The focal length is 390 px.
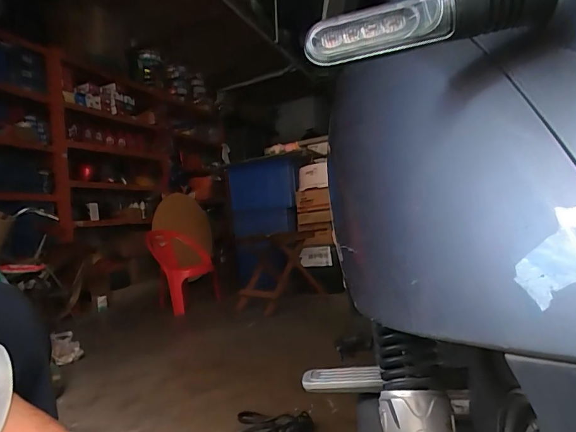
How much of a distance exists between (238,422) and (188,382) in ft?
1.37

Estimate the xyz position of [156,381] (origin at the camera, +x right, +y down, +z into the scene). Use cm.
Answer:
(-48.1, 60.6, 140.7)

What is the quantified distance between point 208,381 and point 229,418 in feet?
1.01

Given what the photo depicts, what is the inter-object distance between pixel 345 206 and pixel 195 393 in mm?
1057

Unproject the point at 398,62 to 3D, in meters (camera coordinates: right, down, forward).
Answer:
(0.056, -0.078, 0.208)

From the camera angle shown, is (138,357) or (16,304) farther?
(138,357)

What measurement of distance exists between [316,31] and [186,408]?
1162mm

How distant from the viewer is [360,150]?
327 mm

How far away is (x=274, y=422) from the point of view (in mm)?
928

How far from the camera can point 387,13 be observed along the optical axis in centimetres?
19.8

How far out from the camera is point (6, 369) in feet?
0.83

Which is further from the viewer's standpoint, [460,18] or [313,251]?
[313,251]

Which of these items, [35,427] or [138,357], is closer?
[35,427]

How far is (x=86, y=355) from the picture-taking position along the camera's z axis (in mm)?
1764

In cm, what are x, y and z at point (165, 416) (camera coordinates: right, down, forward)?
(-34.9, 57.3, 109.7)

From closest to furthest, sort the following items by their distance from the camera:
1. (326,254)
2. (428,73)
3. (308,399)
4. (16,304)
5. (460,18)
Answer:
(460,18) → (428,73) → (16,304) → (308,399) → (326,254)

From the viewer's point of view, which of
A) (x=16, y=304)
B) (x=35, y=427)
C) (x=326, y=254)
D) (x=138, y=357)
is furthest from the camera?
(x=326, y=254)

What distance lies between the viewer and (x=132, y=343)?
1936 mm

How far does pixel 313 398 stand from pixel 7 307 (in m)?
0.91

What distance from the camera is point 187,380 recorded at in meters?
1.33

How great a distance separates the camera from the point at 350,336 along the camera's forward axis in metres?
0.79

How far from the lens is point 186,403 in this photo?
114.7cm

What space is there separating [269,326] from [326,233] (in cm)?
84.7
